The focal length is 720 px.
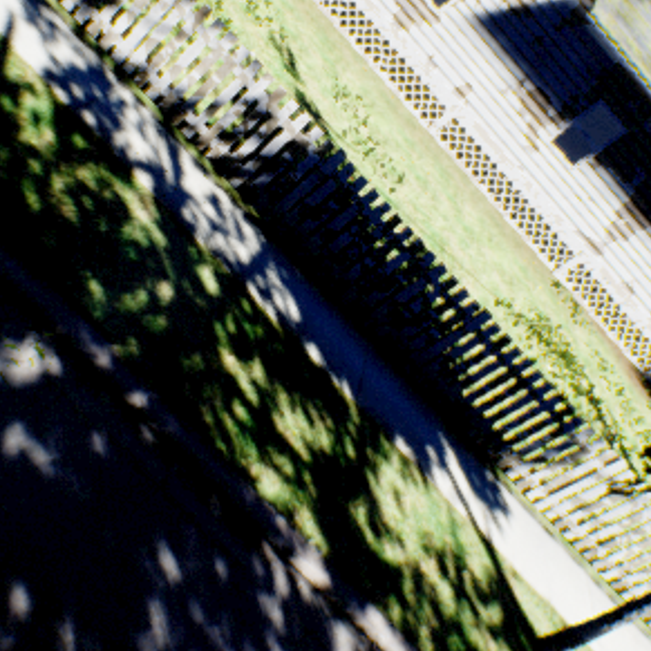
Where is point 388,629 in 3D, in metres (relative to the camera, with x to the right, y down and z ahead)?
(0.48, 2.30, 6.02)

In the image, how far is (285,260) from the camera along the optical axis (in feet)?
26.3

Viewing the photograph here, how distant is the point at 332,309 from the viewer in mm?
8235

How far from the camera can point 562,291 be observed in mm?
18576

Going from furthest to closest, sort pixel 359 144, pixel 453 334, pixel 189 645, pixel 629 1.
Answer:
pixel 629 1
pixel 359 144
pixel 453 334
pixel 189 645

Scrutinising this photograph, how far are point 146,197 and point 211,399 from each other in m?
2.09

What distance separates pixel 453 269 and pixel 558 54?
6.92 metres

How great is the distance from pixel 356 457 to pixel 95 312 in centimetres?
291

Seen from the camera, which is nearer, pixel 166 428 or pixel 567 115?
pixel 166 428

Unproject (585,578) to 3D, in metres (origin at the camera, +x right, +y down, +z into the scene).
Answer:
(3.15, 2.98, 9.41)

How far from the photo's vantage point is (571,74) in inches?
637

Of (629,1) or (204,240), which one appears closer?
(204,240)

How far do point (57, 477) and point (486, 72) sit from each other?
14893 mm

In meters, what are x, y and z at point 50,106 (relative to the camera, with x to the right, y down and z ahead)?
(-2.51, -2.01, 6.22)

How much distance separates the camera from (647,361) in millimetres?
21677

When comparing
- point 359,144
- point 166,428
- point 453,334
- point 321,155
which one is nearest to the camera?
point 166,428

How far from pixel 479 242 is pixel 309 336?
28.4 ft

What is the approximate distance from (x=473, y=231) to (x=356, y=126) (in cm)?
370

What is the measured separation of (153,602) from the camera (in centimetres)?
463

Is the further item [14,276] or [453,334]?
[453,334]

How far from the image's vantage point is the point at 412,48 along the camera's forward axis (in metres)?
16.4

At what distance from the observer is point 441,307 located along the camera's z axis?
8.43 meters

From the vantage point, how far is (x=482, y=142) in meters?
17.5
